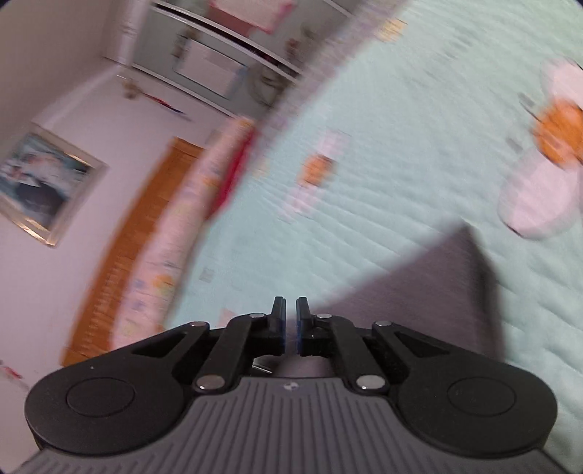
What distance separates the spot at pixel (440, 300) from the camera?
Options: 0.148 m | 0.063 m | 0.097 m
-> 0.148 m
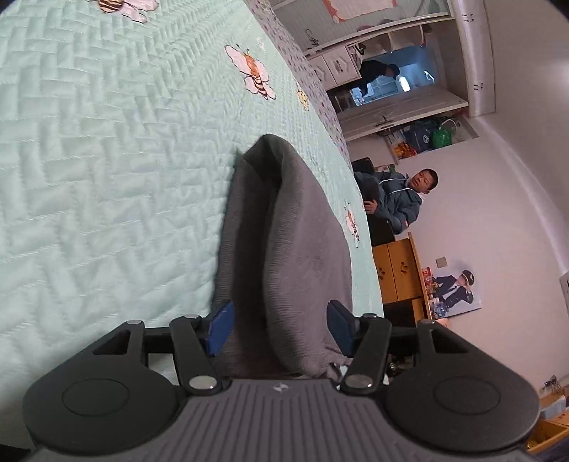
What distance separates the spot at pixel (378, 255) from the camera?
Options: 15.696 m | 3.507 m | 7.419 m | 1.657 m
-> 1.657 m
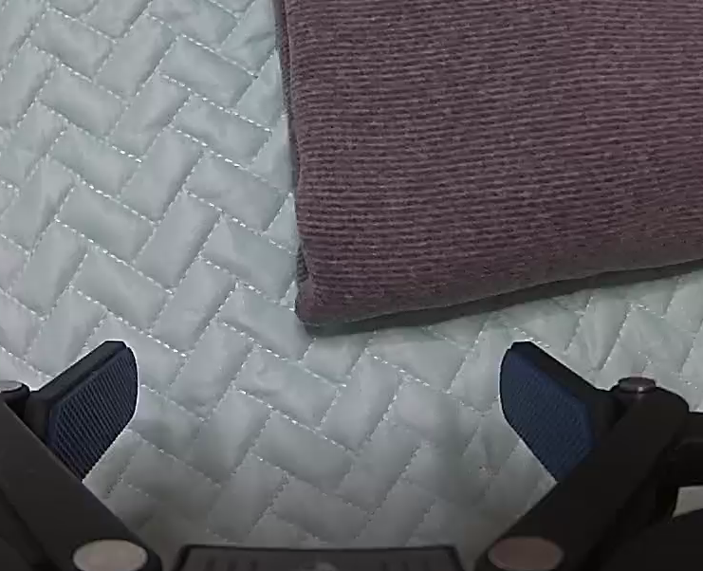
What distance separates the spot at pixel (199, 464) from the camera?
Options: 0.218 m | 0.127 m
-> 0.218 m
